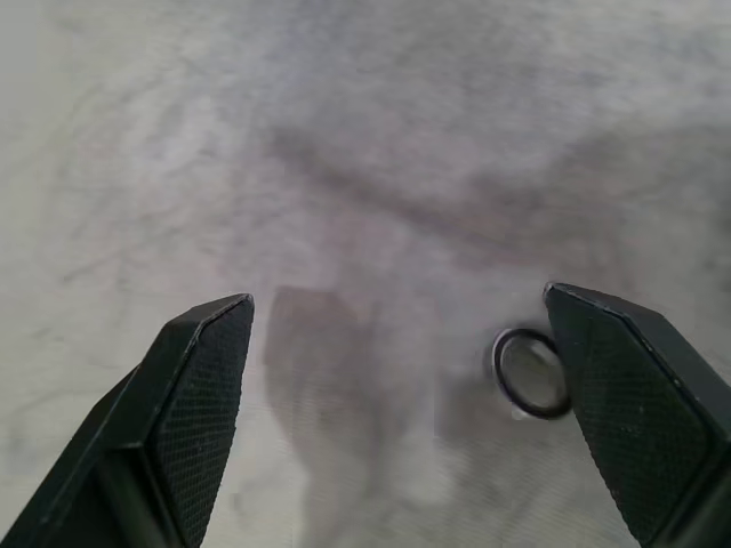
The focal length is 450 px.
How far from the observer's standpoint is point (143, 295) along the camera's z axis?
0.454 feet

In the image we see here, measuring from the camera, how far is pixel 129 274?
142 millimetres

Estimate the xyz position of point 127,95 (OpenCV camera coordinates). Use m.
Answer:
(-0.085, -0.066, 0.165)

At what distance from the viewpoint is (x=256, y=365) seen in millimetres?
124

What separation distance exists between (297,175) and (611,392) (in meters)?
0.10

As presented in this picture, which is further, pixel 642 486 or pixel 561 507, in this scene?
pixel 561 507

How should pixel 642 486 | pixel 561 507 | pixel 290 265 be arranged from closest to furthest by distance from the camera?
pixel 642 486 < pixel 561 507 < pixel 290 265

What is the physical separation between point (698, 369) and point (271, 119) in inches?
5.24

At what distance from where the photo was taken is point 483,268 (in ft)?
0.39

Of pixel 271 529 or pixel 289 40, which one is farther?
pixel 289 40

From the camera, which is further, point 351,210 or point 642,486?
point 351,210

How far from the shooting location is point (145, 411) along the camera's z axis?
0.201 feet

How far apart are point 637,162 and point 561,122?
0.02 meters

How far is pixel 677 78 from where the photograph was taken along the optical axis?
128 mm

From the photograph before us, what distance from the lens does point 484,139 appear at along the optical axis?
5.23 inches

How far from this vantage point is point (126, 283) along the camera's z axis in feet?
0.46

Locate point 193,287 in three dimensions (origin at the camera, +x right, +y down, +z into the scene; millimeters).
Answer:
(-50, 4, 136)

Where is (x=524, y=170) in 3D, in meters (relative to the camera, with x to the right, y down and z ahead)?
(0.047, -0.029, 0.127)

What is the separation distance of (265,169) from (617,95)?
107 millimetres

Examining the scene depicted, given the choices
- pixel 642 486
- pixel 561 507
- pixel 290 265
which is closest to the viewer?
pixel 642 486

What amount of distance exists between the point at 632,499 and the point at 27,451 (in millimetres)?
151

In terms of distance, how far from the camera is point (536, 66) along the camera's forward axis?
0.14 m

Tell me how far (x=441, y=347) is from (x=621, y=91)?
9.2cm
